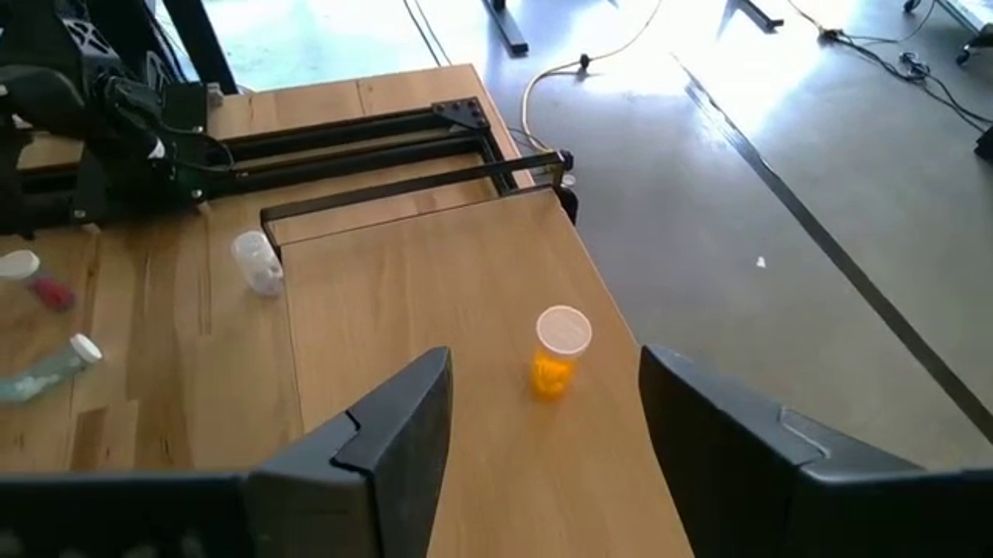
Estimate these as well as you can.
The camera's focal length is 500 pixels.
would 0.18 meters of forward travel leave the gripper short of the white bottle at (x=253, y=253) yes
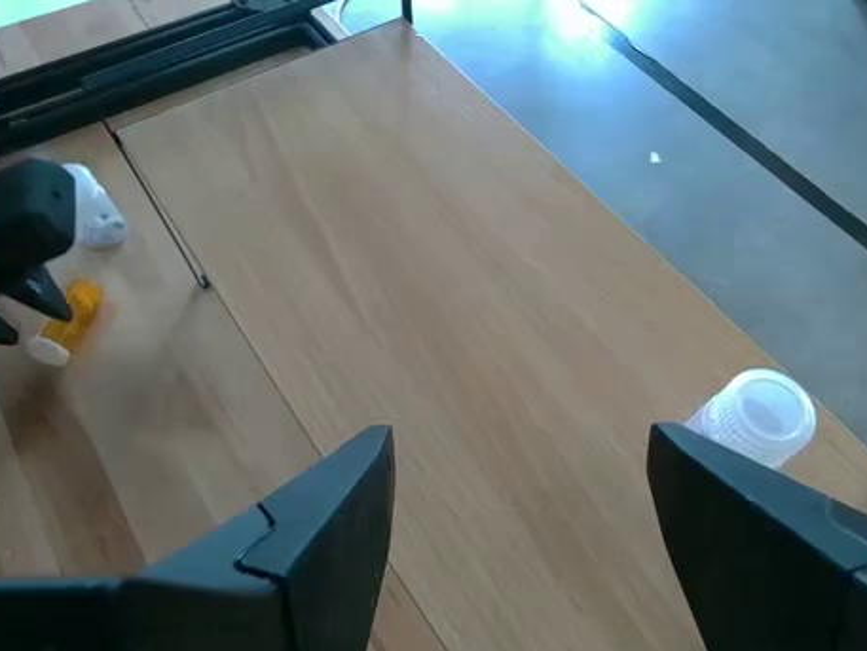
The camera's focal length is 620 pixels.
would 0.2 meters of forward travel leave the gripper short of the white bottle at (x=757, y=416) no
